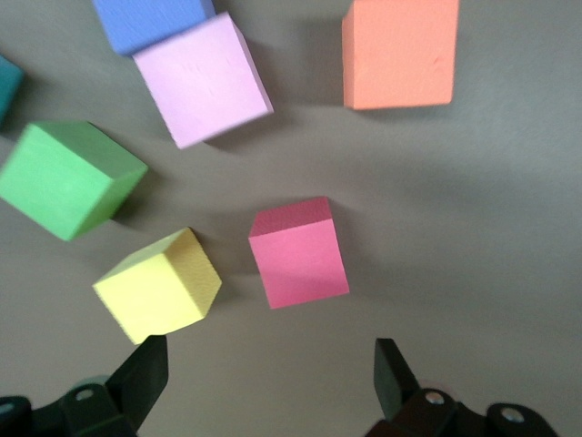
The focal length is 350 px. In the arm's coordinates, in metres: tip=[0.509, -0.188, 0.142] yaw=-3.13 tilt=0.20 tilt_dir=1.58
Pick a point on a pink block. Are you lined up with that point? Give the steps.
Pink block: at (294, 240)
Spot straight below the gripper: (279, 272)
Error right in the picture ≈ 0.011 m
Error up in the picture ≈ 0.024 m
Picture right, in the arm's axes = (cos(yaw), sin(yaw)) = (cos(-3.13), sin(-3.13)) = (-1.000, -0.012)
Picture up, in the arm's axes = (-sin(yaw), cos(yaw)) = (0.012, -1.000)
Move = error right × picture right + error up × picture up = 0.011 × (-1.000, -0.012) + 0.024 × (0.012, -1.000) = (-0.011, -0.024) m
Goal = tip + move = (0.509, -0.188) + (-0.011, -0.024) = (0.498, -0.212) m
Length of the move = √((-0.011)² + (-0.024)²) = 0.026 m
Lined up (within 0.02 m)? 0.026 ≥ 0.02, so no
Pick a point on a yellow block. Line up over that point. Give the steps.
Yellow block: at (160, 290)
Spot straight below the gripper: (279, 272)
Error right in the picture ≈ -0.088 m
Error up in the picture ≈ -0.014 m
Picture right, in the arm's axes = (cos(yaw), sin(yaw)) = (cos(-3.13), sin(-3.13)) = (-1.000, -0.012)
Picture up, in the arm's axes = (-sin(yaw), cos(yaw)) = (0.012, -1.000)
Move = error right × picture right + error up × picture up = -0.088 × (-1.000, -0.012) + (-0.014) × (0.012, -1.000) = (0.088, 0.015) m
Goal = tip + move = (0.509, -0.188) + (0.088, 0.015) = (0.597, -0.173) m
Length of the move = √(0.088² + 0.015²) = 0.089 m
Lined up already (within 0.02 m)? 0.089 ≥ 0.02, so no
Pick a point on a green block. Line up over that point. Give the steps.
Green block: at (67, 175)
Spot straight below the gripper: (279, 272)
Error right in the picture ≈ -0.139 m
Error up in the picture ≈ 0.074 m
Picture right, in the arm's axes = (cos(yaw), sin(yaw)) = (cos(-3.13), sin(-3.13)) = (-1.000, -0.012)
Picture up, in the arm's axes = (-sin(yaw), cos(yaw)) = (0.012, -1.000)
Move = error right × picture right + error up × picture up = -0.139 × (-1.000, -0.012) + 0.074 × (0.012, -1.000) = (0.140, -0.072) m
Goal = tip + move = (0.509, -0.188) + (0.140, -0.072) = (0.649, -0.260) m
Length of the move = √(0.140² + (-0.072)²) = 0.157 m
Lined up already (within 0.02 m)? 0.157 ≥ 0.02, so no
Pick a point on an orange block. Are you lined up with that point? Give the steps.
Orange block: at (398, 41)
Spot straight below the gripper: (279, 272)
Error right in the picture ≈ 0.074 m
Error up in the picture ≈ 0.149 m
Picture right, in the arm's axes = (cos(yaw), sin(yaw)) = (cos(-3.13), sin(-3.13)) = (-1.000, -0.012)
Picture up, in the arm's axes = (-sin(yaw), cos(yaw)) = (0.012, -1.000)
Move = error right × picture right + error up × picture up = 0.074 × (-1.000, -0.012) + 0.149 × (0.012, -1.000) = (-0.072, -0.150) m
Goal = tip + move = (0.509, -0.188) + (-0.072, -0.150) = (0.437, -0.338) m
Length of the move = √((-0.072)² + (-0.150)²) = 0.166 m
Lined up (within 0.02 m)? 0.166 ≥ 0.02, so no
